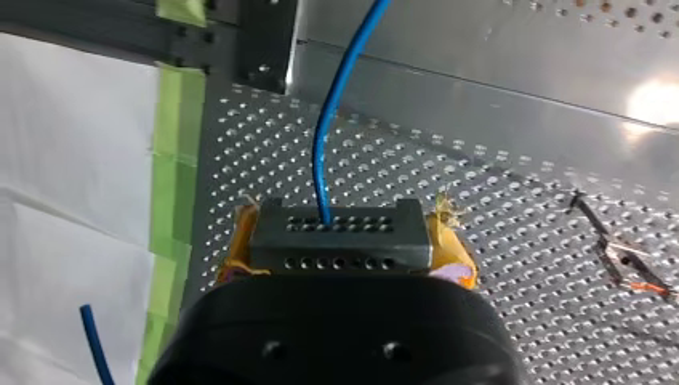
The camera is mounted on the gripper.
Between the spot at [521, 161] and point [341, 44], how far is it? Tell me briefly. 199 millimetres
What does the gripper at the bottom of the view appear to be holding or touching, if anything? A grey block with rows of holes
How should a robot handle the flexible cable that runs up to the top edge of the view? Grip it gently and avoid bending it sharply or yanking it.
Looking at this photo, what's the depth of point [224, 98]? Tell me briefly. Approximately 495 millimetres.
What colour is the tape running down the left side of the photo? The tape is light green.
